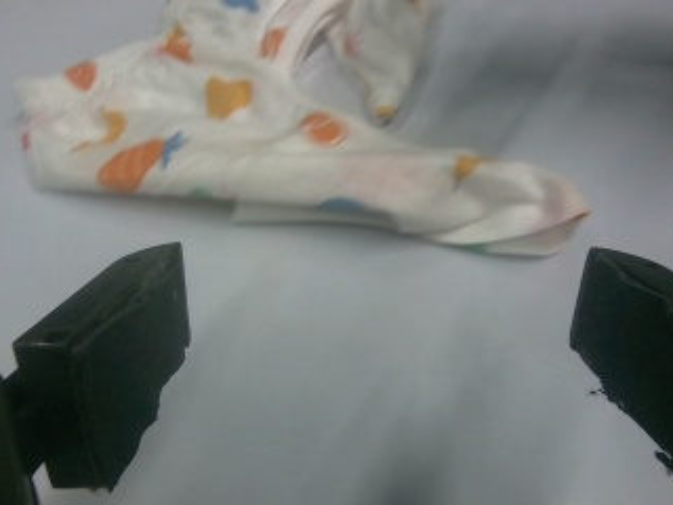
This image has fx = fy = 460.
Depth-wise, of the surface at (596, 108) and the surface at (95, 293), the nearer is the surface at (95, 293).
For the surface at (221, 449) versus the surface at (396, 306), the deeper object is the surface at (396, 306).
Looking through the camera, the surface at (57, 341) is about 6.1 cm away.
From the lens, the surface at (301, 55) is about 27.3 cm away.
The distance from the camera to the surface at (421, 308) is 17.2 cm.
